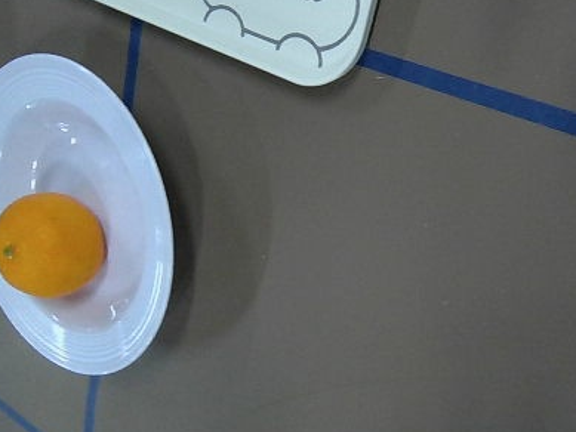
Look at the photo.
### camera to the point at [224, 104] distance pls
420 millimeters.

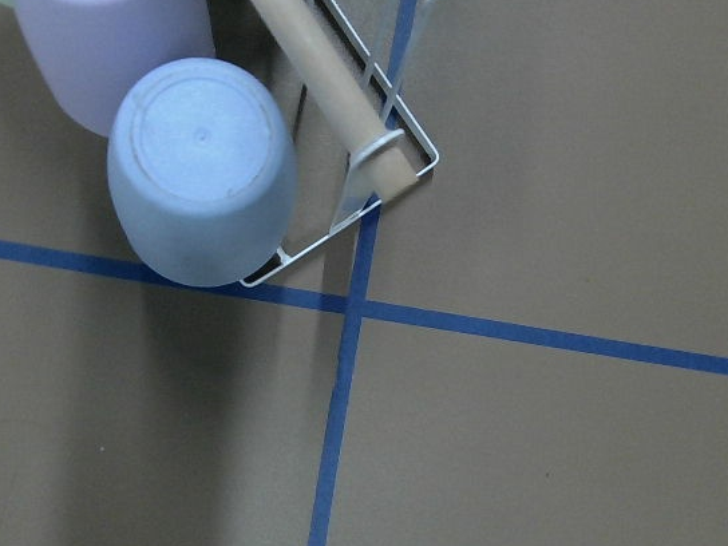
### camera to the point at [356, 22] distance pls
356 millimeters.

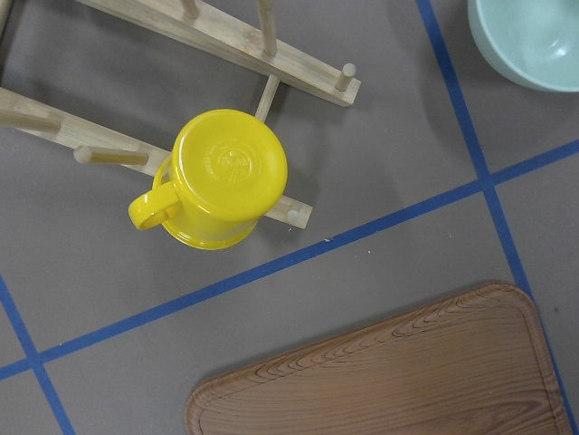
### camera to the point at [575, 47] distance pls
312 millimeters.

